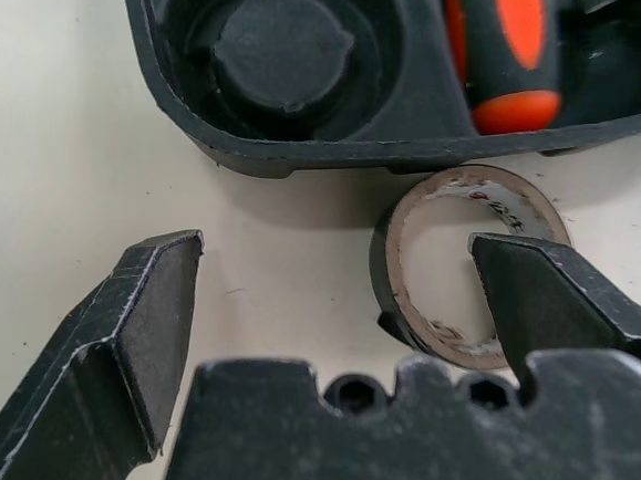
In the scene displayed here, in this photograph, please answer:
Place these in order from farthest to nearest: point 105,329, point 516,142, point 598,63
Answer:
point 598,63 → point 516,142 → point 105,329

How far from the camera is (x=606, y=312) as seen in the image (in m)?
0.07

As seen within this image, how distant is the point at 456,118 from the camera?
11.1cm

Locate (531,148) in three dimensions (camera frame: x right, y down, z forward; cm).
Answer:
(5.0, -2.2, 10.4)

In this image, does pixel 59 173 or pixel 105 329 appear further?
pixel 59 173

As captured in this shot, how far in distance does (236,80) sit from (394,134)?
41 mm

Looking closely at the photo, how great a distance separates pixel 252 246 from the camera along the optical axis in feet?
0.39

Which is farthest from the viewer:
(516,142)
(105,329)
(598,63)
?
(598,63)

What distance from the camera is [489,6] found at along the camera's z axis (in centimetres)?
11.2

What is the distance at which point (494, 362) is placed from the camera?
0.344ft

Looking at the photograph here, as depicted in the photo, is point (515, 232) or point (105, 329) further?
point (515, 232)

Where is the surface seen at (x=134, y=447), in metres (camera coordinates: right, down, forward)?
(-0.029, 0.033, 0.068)

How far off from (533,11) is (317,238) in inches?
3.22

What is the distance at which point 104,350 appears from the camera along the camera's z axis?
0.06 metres

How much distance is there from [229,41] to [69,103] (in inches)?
2.05

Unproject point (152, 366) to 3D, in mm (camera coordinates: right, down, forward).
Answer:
(-27, 20, 69)

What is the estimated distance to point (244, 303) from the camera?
116 millimetres

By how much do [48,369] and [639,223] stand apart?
15.3 cm

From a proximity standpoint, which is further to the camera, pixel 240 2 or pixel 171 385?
pixel 240 2

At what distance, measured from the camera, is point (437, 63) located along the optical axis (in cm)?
11.1

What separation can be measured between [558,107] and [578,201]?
0.03 m

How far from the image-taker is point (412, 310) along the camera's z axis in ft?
0.35

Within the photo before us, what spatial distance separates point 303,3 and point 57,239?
9.1cm
